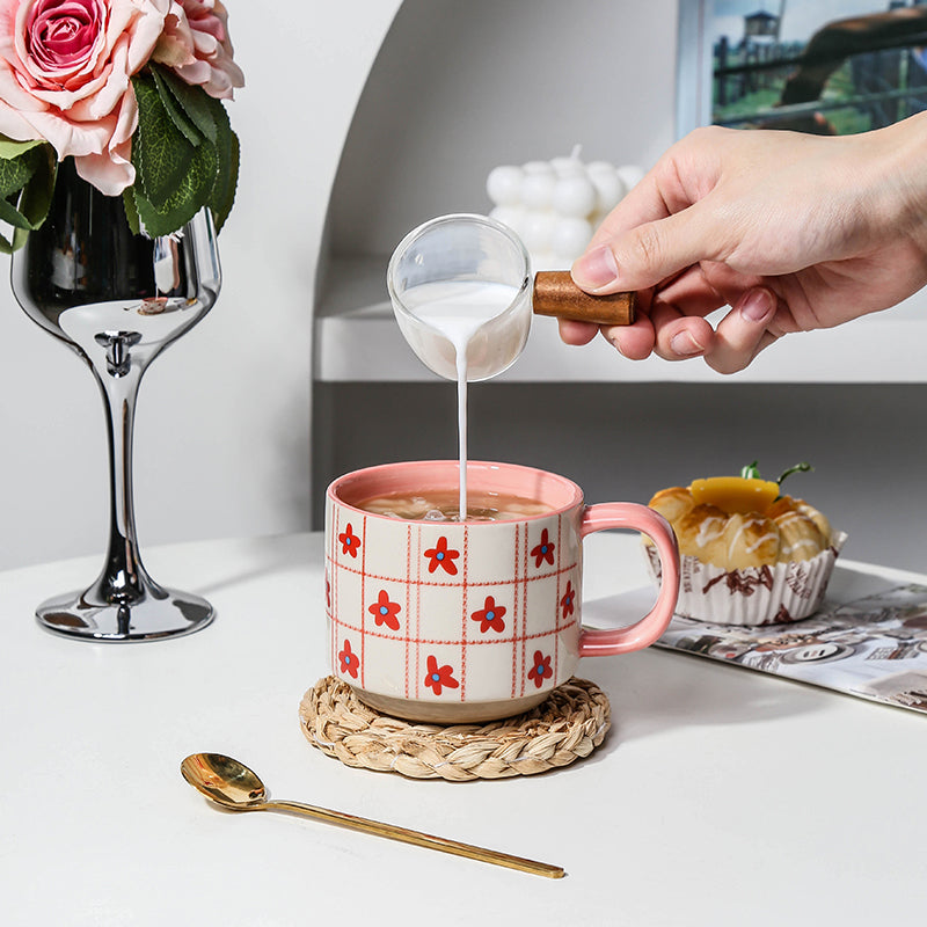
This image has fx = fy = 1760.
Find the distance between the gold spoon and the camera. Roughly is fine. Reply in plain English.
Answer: The distance between the lens and the gold spoon is 595 millimetres.
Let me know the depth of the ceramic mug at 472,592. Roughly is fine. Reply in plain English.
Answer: Relative to the camera, the ceramic mug at 472,592 sits at a depth of 607 millimetres.
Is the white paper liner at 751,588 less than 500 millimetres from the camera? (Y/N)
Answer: N
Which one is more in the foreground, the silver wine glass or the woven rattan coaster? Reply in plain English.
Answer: In the comparison between the silver wine glass and the woven rattan coaster, the closer to the camera is the woven rattan coaster.
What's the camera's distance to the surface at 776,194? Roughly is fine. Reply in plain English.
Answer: From the lens, the surface at 776,194 is about 742 millimetres away.
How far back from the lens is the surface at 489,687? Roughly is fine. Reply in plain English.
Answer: The surface at 489,687 is at a depth of 612 millimetres.
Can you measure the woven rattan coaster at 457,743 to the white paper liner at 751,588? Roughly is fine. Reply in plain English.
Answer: In the real scene, the woven rattan coaster at 457,743 and the white paper liner at 751,588 are separated by 195 millimetres, point to point.
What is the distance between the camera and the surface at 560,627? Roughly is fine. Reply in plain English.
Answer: Along the camera's viewing axis, the surface at 560,627 is 626 millimetres out.
